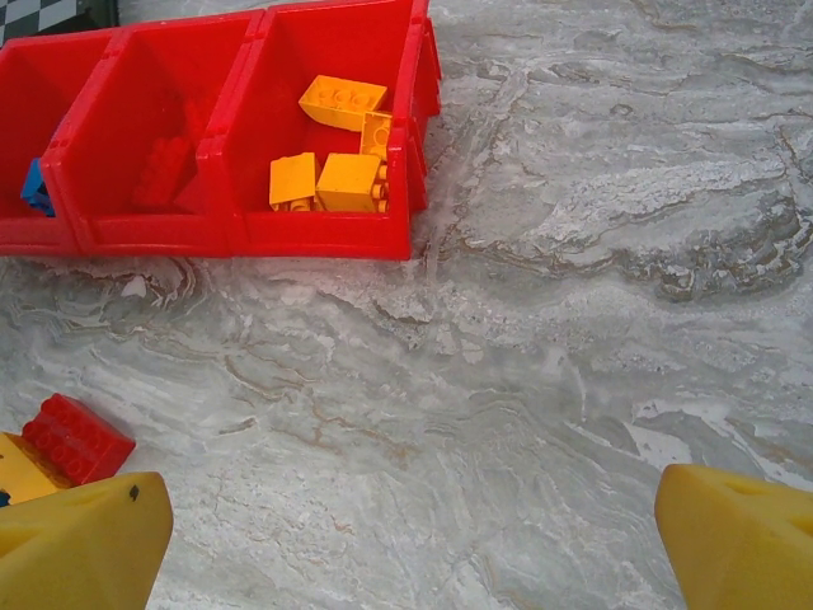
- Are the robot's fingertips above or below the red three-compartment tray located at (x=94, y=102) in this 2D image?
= Below
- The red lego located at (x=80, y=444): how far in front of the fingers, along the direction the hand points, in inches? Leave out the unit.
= 6
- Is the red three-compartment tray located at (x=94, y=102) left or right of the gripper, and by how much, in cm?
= left by 22
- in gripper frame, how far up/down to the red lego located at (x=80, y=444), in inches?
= down by 5
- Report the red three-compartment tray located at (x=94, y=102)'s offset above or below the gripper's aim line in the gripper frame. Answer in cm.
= up by 5
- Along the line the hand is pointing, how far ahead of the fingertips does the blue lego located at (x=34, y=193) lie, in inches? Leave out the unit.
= 12
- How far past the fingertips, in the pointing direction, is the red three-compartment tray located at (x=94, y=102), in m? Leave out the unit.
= 0.31
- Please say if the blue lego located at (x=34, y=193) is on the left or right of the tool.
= left
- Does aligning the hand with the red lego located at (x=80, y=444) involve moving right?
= No
